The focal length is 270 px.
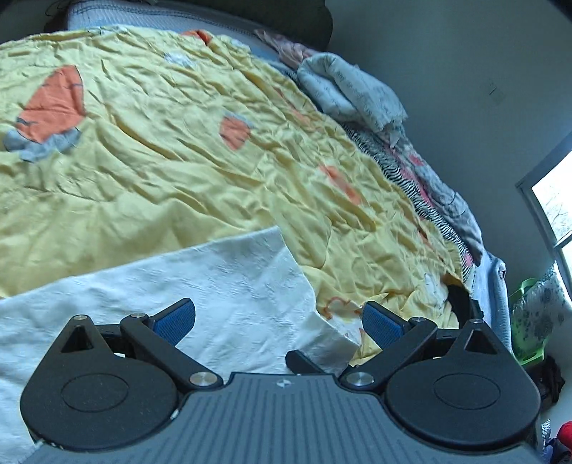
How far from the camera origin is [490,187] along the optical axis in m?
1.19

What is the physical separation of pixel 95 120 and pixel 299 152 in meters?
0.30

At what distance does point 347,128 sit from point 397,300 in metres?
0.58

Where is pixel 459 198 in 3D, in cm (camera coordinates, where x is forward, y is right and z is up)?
(81.1, 64.0, 14.5)

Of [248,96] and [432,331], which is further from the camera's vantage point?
[248,96]

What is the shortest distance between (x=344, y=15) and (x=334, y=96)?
1461 millimetres

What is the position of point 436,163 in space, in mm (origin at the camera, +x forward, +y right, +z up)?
(1386, 934, 461)

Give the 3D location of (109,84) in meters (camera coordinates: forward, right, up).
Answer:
(0.258, -0.236, 0.210)

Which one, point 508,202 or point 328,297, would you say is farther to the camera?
point 508,202

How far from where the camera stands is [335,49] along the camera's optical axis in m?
1.64

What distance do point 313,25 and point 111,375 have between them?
2019mm

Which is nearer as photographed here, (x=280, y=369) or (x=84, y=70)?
(x=280, y=369)

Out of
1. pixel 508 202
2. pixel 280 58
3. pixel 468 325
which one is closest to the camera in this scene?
pixel 468 325

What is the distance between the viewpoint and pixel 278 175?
33.5cm

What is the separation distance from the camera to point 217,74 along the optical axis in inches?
16.38

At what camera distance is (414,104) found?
140.5 cm

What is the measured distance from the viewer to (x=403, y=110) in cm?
93.9

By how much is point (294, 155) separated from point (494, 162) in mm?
1457

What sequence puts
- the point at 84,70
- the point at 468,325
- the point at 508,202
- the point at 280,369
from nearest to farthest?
the point at 468,325
the point at 280,369
the point at 84,70
the point at 508,202

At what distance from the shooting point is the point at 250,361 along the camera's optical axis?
184 mm

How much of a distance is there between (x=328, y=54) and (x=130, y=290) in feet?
2.90

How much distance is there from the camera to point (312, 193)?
0.35 meters

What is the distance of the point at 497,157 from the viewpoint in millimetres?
1123
